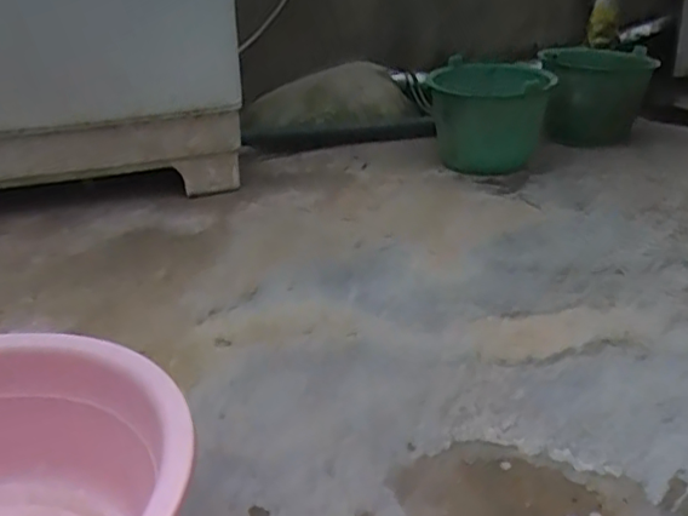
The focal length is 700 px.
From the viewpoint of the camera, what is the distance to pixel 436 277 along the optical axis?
1.187 m

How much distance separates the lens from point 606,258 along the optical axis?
3.976 ft

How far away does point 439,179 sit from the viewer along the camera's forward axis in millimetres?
1613

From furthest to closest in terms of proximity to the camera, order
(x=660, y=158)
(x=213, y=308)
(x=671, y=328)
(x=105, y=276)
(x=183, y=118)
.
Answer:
(x=660, y=158), (x=183, y=118), (x=105, y=276), (x=213, y=308), (x=671, y=328)

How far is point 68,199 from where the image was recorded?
1.389m

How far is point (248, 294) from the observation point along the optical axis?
3.742ft

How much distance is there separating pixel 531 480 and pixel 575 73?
1191 millimetres

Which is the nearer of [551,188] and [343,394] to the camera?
[343,394]

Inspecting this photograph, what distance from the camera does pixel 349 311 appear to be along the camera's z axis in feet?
3.557

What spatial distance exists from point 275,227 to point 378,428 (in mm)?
630

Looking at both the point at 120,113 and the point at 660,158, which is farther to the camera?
the point at 660,158

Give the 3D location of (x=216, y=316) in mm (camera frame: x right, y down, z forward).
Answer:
(-199, 92, 1100)

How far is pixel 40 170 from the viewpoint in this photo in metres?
1.312

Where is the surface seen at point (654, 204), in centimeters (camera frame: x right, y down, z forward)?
(61.3, -10.6, 138.9)

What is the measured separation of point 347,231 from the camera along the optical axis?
137.4cm

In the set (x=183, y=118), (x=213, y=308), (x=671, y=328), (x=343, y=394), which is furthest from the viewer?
(x=183, y=118)

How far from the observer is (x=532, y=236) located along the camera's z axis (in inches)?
51.18

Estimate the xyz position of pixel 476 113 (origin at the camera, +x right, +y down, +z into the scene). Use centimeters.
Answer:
(29.9, -32.6, 158.7)

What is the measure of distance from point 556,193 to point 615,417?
0.698 meters

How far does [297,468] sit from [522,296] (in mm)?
499

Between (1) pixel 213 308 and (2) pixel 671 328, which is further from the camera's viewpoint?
(1) pixel 213 308

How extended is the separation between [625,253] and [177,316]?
0.764 meters

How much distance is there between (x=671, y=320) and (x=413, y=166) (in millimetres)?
798
